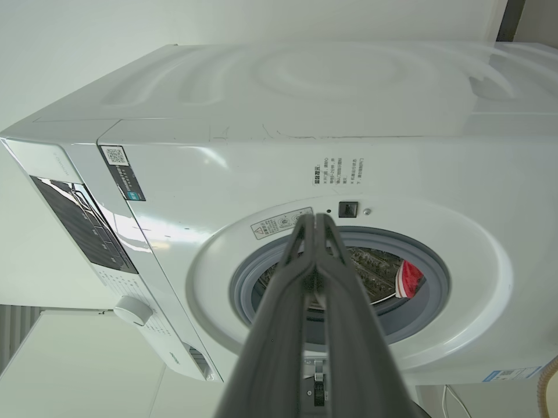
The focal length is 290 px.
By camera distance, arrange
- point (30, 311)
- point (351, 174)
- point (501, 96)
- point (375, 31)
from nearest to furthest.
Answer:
1. point (351, 174)
2. point (501, 96)
3. point (375, 31)
4. point (30, 311)

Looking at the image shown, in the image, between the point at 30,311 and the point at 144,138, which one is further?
the point at 30,311

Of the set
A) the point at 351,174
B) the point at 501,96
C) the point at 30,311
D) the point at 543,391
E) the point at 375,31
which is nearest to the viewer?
the point at 351,174

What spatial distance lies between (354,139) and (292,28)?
23.78 inches

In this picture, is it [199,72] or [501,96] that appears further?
[199,72]

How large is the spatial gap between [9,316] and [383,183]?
6.674 ft

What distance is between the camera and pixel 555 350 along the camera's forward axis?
486 millimetres

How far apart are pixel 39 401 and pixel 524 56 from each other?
1973 mm

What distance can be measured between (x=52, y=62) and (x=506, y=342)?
126.7 cm

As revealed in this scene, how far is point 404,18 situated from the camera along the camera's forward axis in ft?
2.181

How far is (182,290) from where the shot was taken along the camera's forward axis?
429 millimetres

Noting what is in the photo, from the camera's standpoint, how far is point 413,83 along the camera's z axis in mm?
370

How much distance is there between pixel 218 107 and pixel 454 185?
268 millimetres

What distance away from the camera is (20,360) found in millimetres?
1367

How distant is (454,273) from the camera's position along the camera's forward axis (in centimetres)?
38.6

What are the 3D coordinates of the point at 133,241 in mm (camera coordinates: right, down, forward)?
(-179, 40, 373)

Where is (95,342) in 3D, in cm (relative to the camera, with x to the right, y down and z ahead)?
(-86.8, 63.5, 142.5)

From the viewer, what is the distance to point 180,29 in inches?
28.97

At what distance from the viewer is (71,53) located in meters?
0.797

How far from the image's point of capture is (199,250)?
368mm

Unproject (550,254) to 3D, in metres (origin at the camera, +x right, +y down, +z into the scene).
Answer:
(0.343, 0.059, 0.318)

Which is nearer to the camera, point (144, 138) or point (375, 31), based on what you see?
point (144, 138)

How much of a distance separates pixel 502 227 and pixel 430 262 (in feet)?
0.335
